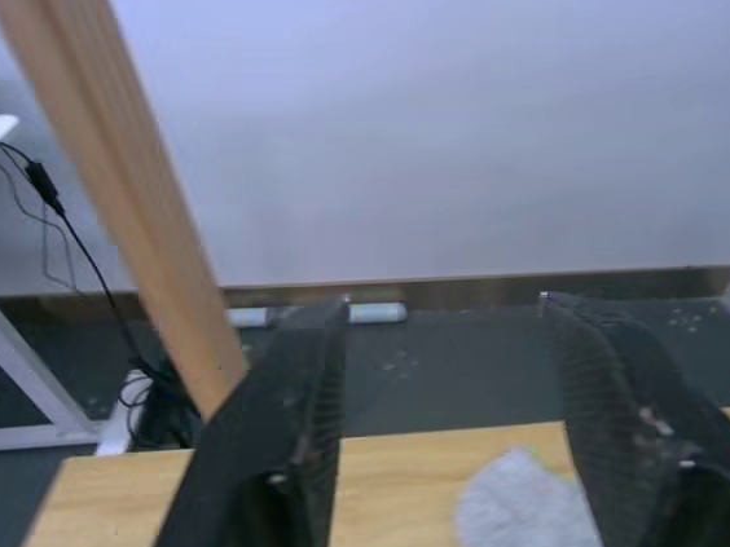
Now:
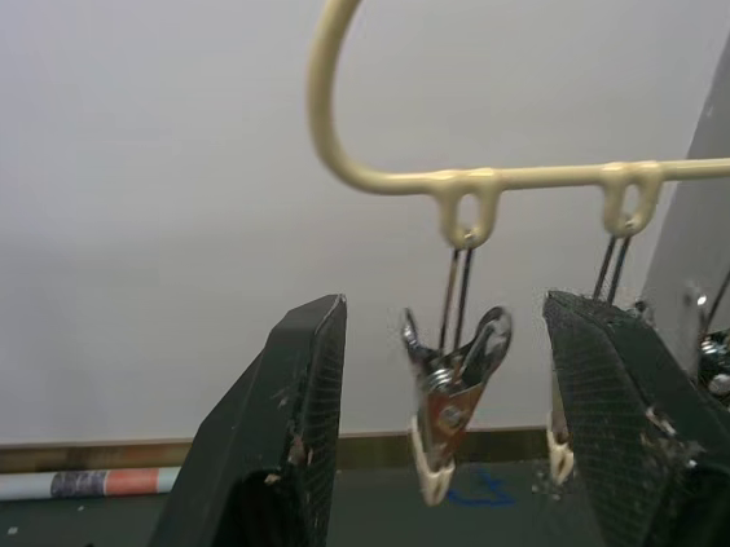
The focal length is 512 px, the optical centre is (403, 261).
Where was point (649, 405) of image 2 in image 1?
on the gripper
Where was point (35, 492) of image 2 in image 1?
[254, 321]
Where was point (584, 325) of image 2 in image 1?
on the gripper
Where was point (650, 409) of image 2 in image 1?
on the gripper
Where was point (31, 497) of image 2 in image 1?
[252, 325]
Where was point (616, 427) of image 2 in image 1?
on the gripper
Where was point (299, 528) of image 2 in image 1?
on the gripper
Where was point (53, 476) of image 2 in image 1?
[265, 310]
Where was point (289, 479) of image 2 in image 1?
on the gripper
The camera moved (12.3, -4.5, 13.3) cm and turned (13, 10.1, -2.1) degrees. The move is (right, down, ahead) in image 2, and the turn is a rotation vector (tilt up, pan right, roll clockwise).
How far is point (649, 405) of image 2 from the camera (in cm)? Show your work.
In image 1: it moves with the camera, so can't triangulate
Depth ≈ 6.5 cm
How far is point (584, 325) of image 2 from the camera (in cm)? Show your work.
In image 1: it moves with the camera, so can't triangulate
Depth ≈ 8.4 cm
